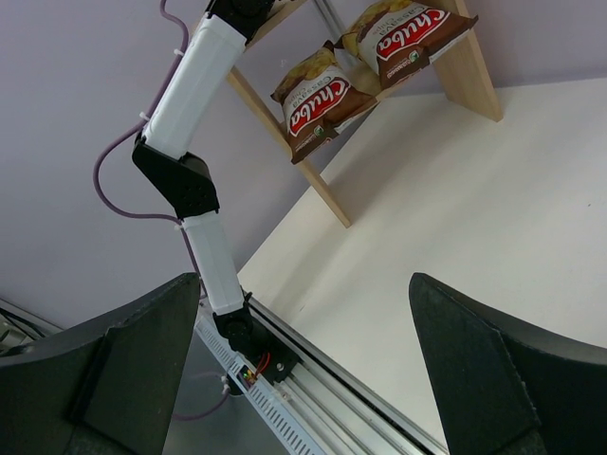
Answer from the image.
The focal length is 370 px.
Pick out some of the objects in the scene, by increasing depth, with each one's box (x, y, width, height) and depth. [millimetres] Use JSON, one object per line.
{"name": "brown chip bag", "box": [338, 0, 140, 89], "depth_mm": 630}
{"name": "brown chip bag", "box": [271, 42, 106, 122], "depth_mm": 654}
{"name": "wooden shelf", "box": [228, 0, 275, 228], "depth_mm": 761}

